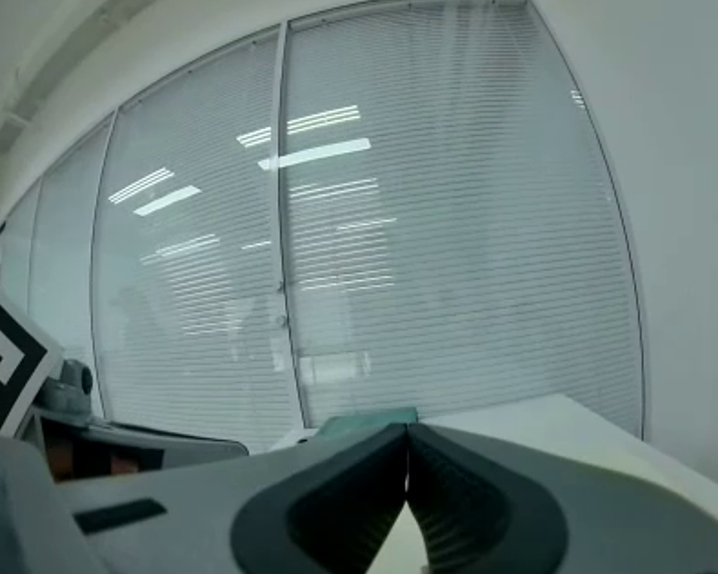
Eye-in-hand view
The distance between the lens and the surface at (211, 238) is 94.1 cm.
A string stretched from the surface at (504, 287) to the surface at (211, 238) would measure 97.7 cm.
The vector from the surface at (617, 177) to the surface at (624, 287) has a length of 35.7 cm.
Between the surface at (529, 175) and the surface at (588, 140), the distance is 27.2 cm.
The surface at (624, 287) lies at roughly 59.4 cm from the camera.
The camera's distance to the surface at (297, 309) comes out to 84.4 cm.
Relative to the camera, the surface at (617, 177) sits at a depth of 59.6 cm.
